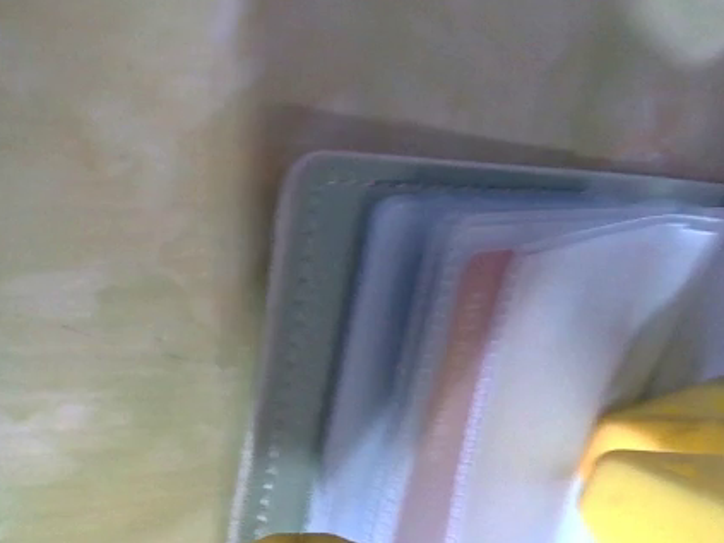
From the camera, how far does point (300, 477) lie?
0.100 meters

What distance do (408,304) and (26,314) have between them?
0.162 ft

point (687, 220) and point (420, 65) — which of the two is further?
point (687, 220)

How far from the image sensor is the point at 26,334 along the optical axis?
0.241ft

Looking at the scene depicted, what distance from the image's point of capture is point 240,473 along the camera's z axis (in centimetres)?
9.8

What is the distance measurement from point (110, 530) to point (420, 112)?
0.072 metres

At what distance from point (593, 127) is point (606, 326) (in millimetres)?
34

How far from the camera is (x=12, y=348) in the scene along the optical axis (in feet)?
0.240

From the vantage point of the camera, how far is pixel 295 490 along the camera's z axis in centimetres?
10.0

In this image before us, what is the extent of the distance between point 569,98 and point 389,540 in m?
0.076

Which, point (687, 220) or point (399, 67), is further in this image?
point (687, 220)

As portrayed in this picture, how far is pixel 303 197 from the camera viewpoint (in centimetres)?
8.8

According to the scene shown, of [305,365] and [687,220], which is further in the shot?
[687,220]

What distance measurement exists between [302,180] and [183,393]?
32 millimetres

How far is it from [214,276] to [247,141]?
0.057ft

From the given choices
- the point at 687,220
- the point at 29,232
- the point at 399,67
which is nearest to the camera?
the point at 29,232

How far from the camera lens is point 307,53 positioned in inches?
3.28

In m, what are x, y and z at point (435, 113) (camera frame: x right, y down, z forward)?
(0.010, -0.022, 0.098)

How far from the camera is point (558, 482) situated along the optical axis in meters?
0.135

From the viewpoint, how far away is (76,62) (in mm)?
68

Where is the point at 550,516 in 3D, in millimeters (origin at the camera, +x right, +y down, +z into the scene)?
(38, 49, 137)

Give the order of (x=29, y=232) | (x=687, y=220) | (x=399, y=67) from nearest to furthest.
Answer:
1. (x=29, y=232)
2. (x=399, y=67)
3. (x=687, y=220)

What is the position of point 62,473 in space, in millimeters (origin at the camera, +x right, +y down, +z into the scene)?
(-38, 26, 81)
